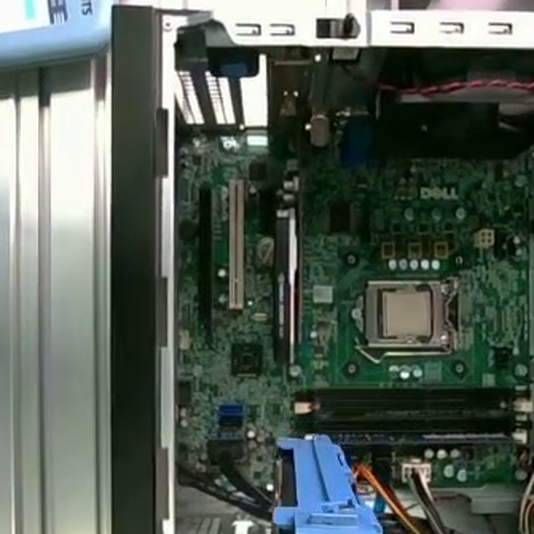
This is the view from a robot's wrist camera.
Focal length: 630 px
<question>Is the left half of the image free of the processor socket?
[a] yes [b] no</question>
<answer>[a] yes</answer>
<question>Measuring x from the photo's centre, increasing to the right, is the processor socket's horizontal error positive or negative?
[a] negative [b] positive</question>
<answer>[b] positive</answer>
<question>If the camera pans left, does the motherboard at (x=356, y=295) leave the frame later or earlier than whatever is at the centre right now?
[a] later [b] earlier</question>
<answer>[b] earlier</answer>
